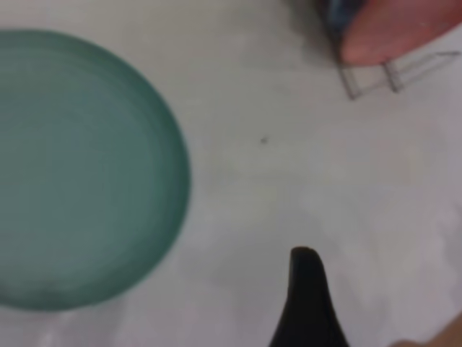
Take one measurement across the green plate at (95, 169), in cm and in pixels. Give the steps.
Physical size: about 19.8 cm
Edges: (94, 45), (94, 303)
Size in the image = 303 - 45 = 258 px
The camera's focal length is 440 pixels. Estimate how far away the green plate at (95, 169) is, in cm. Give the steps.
Depth = focal length * physical size / size in the image = 440 * 19.8 / 258 = 33.8 cm
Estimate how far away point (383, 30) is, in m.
0.448
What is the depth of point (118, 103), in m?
0.365
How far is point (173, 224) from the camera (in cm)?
35.9
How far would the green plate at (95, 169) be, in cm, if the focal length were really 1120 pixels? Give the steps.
Depth = focal length * physical size / size in the image = 1120 * 19.8 / 258 = 86.0 cm
